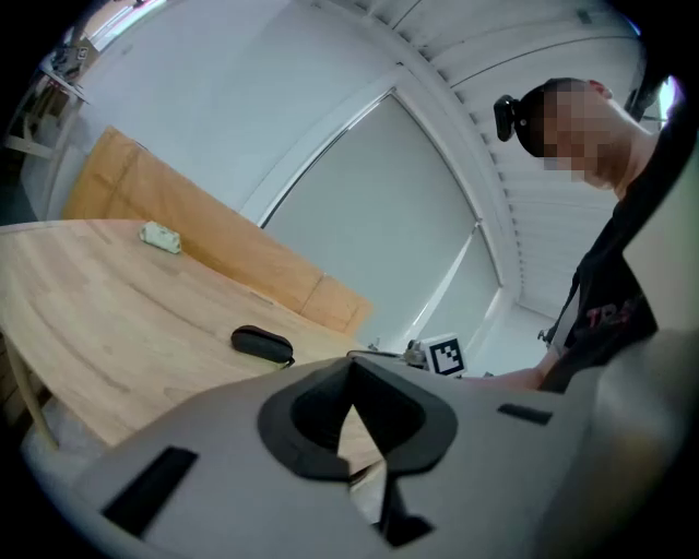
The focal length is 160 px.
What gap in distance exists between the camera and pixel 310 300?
2.822 feet

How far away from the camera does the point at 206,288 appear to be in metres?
0.45

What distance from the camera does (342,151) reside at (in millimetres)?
918

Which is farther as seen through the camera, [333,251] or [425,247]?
[425,247]

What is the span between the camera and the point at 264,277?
729 mm

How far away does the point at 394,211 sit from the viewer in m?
1.19

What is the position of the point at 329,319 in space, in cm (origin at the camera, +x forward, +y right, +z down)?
(93.9, -12.1, 24.7)

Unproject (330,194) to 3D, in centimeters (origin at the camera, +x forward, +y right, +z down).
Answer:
(96.5, -12.3, -51.7)

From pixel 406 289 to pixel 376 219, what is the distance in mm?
686

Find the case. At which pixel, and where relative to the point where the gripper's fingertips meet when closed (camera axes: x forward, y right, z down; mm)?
(262, 343), offset (243, -217, 106)

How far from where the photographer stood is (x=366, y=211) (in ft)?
3.58

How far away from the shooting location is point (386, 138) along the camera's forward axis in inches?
39.80

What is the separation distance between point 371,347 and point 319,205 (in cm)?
123.5

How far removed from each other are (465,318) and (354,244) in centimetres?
209.8

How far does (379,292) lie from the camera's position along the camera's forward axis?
1311 millimetres

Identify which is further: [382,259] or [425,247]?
[425,247]

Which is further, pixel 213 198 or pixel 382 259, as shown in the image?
pixel 382 259

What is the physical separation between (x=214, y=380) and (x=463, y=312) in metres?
2.59
